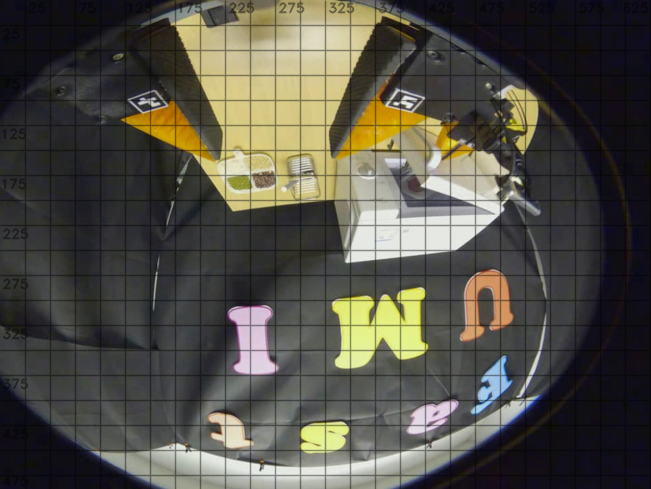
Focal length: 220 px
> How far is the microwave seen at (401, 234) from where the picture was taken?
about 0.525 metres
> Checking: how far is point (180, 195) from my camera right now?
about 0.939 metres
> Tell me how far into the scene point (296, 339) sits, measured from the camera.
about 0.719 metres
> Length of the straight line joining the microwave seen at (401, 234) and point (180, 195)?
about 1.077 metres
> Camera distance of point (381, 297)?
about 0.785 metres
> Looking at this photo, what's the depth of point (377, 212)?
about 0.417 metres
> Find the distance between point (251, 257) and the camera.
about 0.819 metres
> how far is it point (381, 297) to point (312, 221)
about 0.438 metres
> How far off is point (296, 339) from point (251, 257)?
about 0.400 metres
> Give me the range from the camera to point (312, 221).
about 0.888 metres
